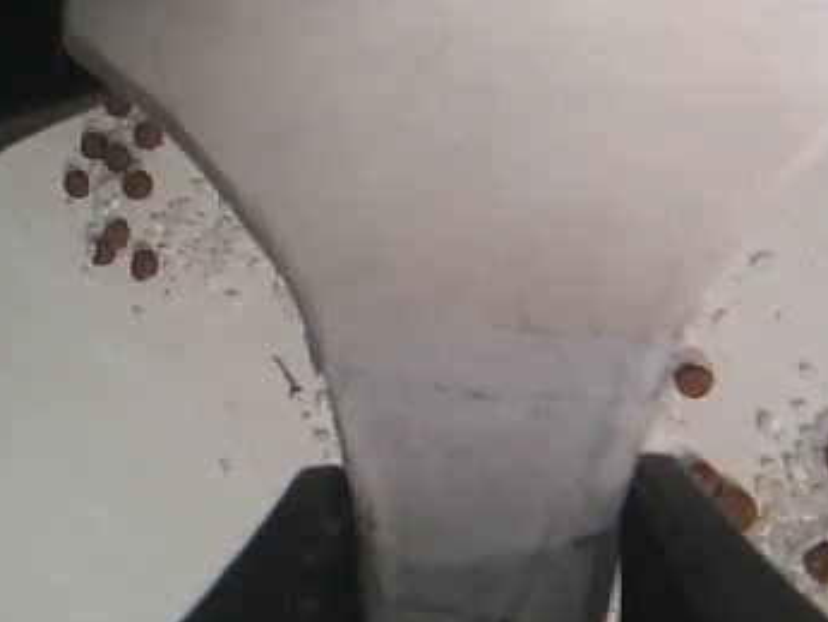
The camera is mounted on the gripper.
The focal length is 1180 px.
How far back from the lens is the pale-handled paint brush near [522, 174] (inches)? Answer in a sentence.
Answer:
The depth is 3.6 inches.
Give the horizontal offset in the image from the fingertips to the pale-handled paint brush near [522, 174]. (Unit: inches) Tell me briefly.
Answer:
From here, 0.1 inches right.
